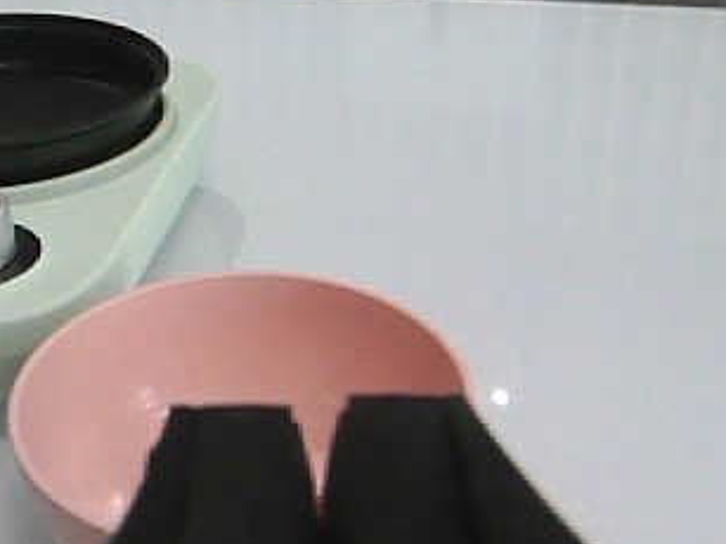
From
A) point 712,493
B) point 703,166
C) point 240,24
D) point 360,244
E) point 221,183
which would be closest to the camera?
point 712,493

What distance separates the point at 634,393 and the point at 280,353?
14.0cm

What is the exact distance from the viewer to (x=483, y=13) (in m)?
0.846

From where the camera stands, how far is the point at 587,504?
1.288ft

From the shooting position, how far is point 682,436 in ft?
1.398

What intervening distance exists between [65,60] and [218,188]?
99 millimetres

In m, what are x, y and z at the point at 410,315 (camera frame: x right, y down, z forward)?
(0.015, 0.014, 0.375)

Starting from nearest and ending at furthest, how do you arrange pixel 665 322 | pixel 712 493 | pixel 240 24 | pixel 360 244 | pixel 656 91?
pixel 712 493
pixel 665 322
pixel 360 244
pixel 656 91
pixel 240 24

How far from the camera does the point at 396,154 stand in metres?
0.626

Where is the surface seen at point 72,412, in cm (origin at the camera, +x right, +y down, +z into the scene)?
(-8.9, 4.3, 35.5)

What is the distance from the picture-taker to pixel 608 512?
39.0cm

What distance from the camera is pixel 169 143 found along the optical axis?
487 millimetres

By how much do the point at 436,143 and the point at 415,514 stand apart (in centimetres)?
55.2

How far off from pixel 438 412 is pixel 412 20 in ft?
2.451

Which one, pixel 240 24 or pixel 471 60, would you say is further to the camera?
pixel 240 24

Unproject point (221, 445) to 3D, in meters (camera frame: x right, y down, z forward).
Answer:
(-0.013, 0.015, 0.104)

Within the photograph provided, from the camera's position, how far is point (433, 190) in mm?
590

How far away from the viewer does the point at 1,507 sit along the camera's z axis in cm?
37.9

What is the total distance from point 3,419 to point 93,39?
0.709ft

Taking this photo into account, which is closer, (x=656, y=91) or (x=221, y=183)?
(x=221, y=183)

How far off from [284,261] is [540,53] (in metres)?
0.326

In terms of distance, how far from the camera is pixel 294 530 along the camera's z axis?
0.092m

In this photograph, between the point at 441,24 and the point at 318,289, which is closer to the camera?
the point at 318,289
